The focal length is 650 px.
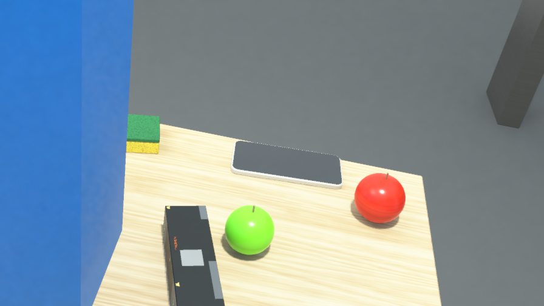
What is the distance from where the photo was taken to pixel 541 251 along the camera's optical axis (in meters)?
2.104

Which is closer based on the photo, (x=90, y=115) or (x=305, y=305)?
(x=90, y=115)

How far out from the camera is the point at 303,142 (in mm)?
2399

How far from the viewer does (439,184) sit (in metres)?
2.325

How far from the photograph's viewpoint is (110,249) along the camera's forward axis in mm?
729

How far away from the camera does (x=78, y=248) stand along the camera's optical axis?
54.6 centimetres

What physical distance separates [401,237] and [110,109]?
0.439 m

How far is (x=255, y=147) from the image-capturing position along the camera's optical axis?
96.5 cm

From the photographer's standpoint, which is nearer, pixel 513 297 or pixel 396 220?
pixel 396 220

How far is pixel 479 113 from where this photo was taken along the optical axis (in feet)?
9.274

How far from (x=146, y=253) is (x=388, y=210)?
1.021ft

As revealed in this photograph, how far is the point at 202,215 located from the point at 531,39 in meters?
2.169

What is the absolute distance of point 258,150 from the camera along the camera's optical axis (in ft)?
3.155

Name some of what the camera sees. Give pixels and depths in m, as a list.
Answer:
- phone (286, 164): 0.943 m

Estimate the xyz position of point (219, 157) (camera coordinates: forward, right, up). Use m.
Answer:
(0.944, -0.076, -0.007)

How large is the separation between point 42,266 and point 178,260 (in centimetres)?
21.0

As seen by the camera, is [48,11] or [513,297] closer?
[48,11]

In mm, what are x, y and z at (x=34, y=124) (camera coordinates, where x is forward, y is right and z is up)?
(439, -160, 19)
